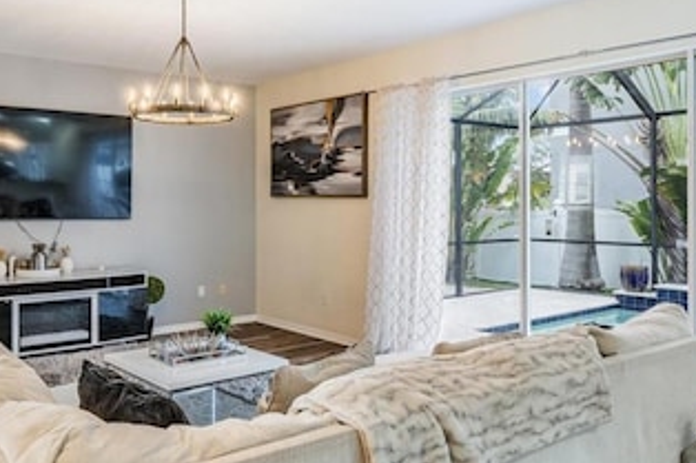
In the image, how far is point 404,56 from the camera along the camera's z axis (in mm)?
5234

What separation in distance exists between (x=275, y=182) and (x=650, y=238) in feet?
11.4

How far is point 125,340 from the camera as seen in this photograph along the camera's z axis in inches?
208

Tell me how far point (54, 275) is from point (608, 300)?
14.3ft

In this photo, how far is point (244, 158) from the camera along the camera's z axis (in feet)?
21.7

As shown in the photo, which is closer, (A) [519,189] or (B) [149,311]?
(A) [519,189]

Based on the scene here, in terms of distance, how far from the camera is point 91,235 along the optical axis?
551 cm

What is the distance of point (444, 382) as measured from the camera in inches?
76.0

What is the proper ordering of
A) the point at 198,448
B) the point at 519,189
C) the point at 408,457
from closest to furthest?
the point at 198,448, the point at 408,457, the point at 519,189

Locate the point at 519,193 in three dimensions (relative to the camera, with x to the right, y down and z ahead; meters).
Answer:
(1.22, -0.29, 4.77)

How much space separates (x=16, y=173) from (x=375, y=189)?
3062mm

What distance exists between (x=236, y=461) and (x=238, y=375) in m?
1.99

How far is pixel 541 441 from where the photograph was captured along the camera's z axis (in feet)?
6.71

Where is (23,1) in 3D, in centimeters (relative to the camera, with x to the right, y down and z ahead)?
(-207, -147, 364)

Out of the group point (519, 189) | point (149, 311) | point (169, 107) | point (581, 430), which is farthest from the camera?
point (149, 311)

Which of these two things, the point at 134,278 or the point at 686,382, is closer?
the point at 686,382

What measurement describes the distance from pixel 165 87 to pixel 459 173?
2841 millimetres

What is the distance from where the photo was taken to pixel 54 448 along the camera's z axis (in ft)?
4.04

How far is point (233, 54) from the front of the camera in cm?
520

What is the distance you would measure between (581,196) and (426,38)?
5.51 feet

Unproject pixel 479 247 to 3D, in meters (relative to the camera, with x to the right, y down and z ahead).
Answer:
(1.02, 0.11, 5.19)

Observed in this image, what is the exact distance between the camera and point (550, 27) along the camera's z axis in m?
4.34
